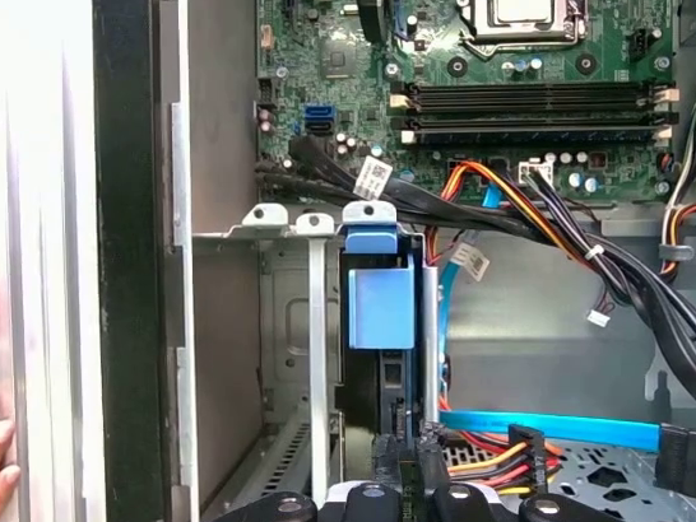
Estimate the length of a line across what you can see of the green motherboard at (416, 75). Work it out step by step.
Actual span ≈ 24.3 cm
Endpoints: (258, 75), (672, 75)
Span in pixels = 672 − 258 = 414 px
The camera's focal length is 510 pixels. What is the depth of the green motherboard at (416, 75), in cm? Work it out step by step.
Distance = focal length × actual span ÷ span in pixels = 510 × 24.3 ÷ 414 = 29.9 cm
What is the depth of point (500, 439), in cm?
19.8
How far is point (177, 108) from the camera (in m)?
0.155
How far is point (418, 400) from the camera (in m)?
0.176
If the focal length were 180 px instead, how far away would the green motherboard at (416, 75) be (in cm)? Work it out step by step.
Distance = focal length × actual span ÷ span in pixels = 180 × 24.3 ÷ 414 = 10.6 cm
